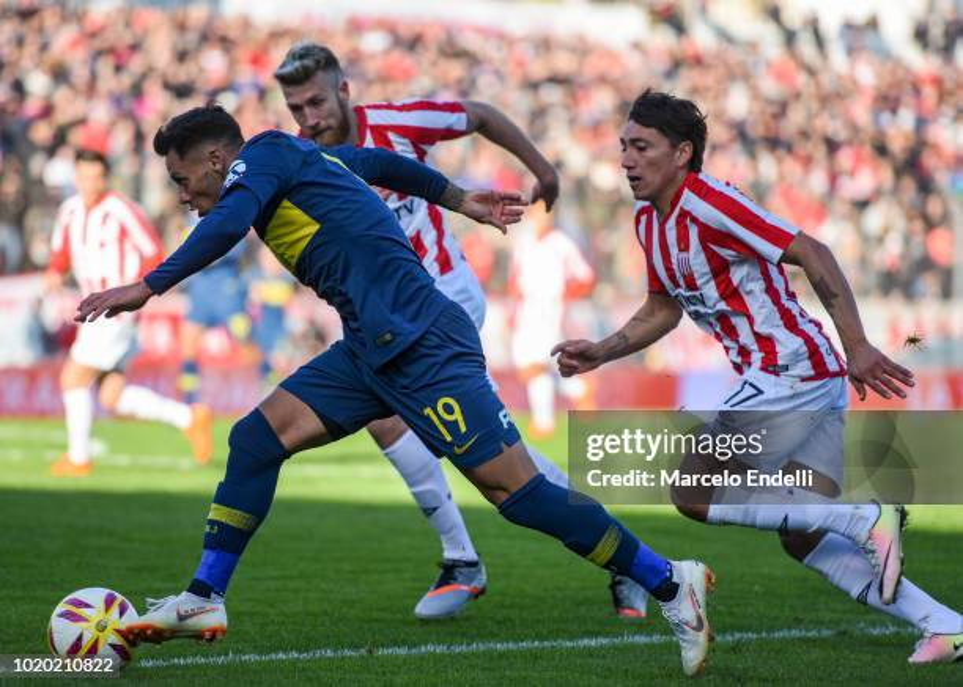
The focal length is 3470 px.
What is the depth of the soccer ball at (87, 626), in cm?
1137.5
